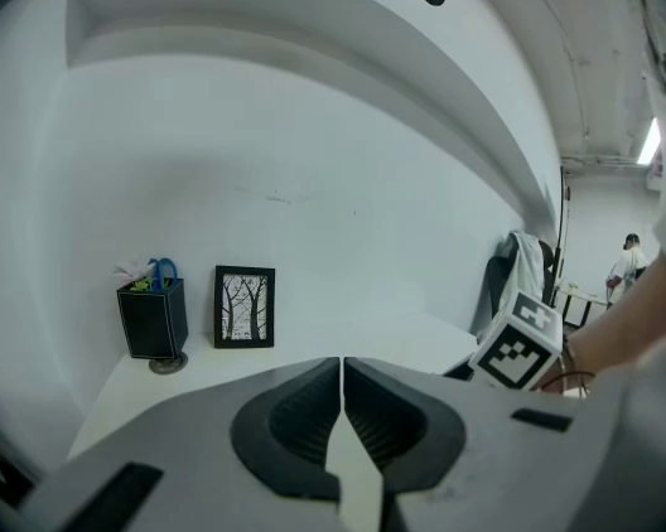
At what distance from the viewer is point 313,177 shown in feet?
1.24

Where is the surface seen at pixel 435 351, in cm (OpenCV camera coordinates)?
(24.4, 20.5, 39.9)

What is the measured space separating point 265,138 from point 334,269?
318 mm

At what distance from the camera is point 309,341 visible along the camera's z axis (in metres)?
0.39

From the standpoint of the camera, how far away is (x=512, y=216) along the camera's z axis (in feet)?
3.04

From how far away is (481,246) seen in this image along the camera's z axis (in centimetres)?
75.5

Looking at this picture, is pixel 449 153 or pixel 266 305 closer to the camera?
pixel 266 305

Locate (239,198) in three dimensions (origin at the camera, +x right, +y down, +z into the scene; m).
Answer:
(-0.177, -0.126, 0.326)

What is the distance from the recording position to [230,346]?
12.40 inches

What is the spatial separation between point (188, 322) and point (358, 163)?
0.51 metres

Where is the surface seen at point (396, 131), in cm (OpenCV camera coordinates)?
(17.4, -37.0, 43.9)

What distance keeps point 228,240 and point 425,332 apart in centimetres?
54.0

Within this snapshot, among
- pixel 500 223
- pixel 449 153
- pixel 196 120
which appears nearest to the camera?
pixel 196 120

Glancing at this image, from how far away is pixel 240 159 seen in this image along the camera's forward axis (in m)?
0.31

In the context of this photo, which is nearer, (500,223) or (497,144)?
(497,144)

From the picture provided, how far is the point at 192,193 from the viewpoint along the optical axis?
0.29 meters

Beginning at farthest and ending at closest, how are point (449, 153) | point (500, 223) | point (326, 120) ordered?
point (500, 223)
point (449, 153)
point (326, 120)

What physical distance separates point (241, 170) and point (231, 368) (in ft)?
1.15

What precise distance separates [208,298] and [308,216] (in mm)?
261

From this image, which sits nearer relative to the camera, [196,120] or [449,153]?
[196,120]

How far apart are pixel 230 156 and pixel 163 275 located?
251 millimetres

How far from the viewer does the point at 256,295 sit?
34.6 cm

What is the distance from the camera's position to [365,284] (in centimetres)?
48.9
